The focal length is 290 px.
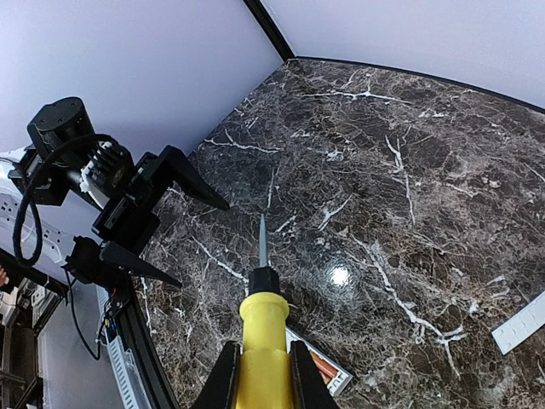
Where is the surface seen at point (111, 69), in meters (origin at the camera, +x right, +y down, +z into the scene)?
(-0.373, -0.332, 0.596)

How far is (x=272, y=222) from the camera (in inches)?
18.54

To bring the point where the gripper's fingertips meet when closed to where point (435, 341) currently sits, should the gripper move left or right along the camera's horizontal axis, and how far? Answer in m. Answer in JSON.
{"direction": "right", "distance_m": 0.183}

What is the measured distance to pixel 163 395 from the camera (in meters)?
0.384

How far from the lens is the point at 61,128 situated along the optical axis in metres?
0.225

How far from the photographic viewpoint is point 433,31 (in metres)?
0.392

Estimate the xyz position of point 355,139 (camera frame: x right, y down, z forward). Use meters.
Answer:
(0.156, -0.112, 0.473)

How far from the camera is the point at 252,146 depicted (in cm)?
62.1

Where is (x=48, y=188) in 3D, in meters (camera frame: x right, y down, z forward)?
(-0.254, -0.019, 0.278)

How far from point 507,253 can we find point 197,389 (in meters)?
0.448

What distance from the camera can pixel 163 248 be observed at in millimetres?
594

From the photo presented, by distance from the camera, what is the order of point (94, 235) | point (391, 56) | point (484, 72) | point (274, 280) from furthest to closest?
point (94, 235) > point (391, 56) > point (484, 72) > point (274, 280)

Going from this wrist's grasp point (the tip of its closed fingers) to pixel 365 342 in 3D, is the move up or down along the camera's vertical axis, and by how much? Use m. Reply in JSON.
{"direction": "down", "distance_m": 0.105}

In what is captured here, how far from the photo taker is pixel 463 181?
0.328m

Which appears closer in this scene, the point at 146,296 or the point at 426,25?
the point at 426,25

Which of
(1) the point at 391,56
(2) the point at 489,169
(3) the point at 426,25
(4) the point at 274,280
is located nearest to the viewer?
(4) the point at 274,280

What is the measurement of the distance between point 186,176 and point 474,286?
0.331m

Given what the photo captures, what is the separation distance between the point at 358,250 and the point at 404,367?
16.1 cm

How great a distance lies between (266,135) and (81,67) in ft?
1.577

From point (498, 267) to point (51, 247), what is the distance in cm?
71.9

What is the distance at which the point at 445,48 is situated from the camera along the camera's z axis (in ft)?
1.315

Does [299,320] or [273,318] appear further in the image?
[299,320]

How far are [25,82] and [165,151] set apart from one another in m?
0.556

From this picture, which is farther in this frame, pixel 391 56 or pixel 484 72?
pixel 391 56

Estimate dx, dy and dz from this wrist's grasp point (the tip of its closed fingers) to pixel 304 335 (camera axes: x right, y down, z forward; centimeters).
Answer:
(5.0, 11.0, 24.5)

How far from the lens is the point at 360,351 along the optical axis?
0.955 ft

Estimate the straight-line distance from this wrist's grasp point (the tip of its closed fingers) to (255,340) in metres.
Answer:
0.012
